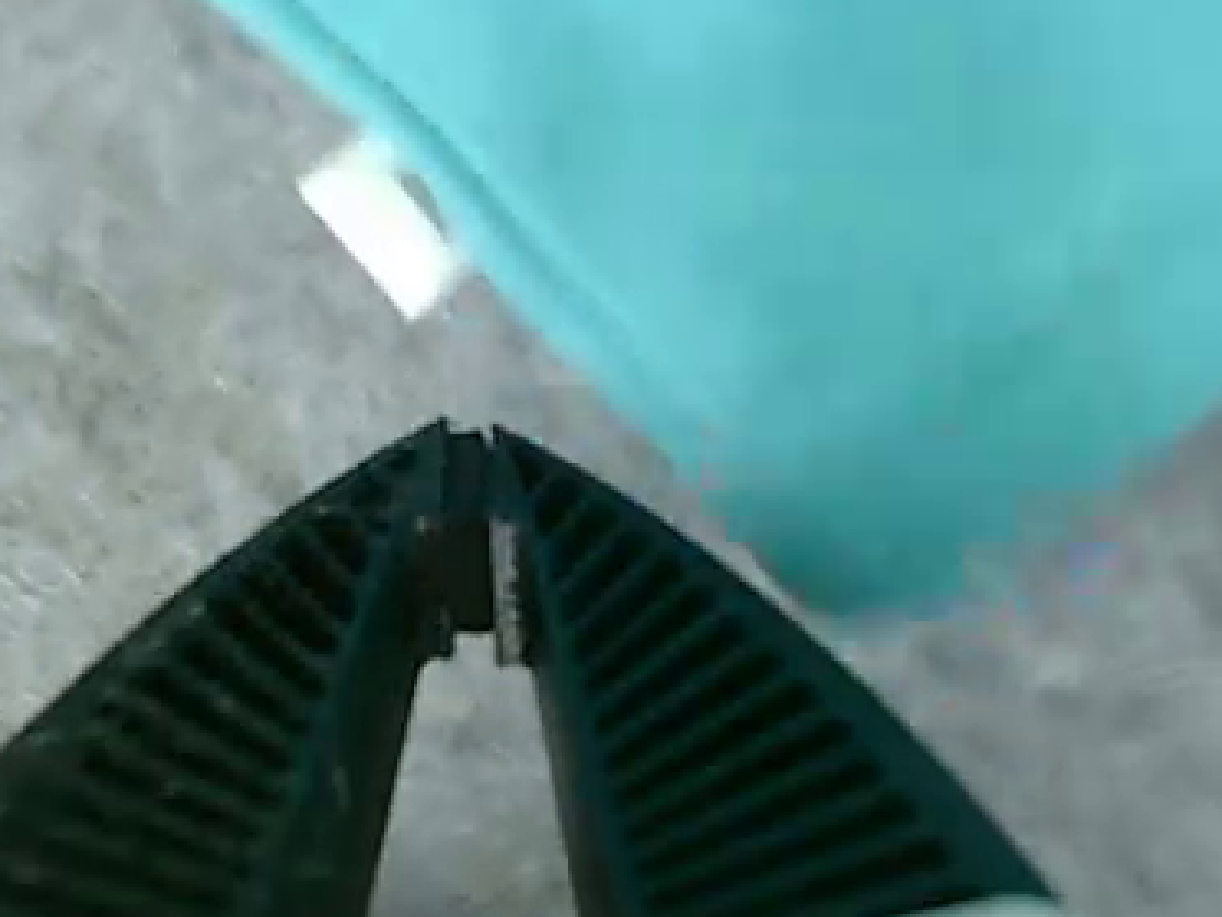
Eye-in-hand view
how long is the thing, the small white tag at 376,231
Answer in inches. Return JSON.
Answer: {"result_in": 0.8}
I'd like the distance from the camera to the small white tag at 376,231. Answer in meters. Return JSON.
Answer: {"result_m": 0.152}
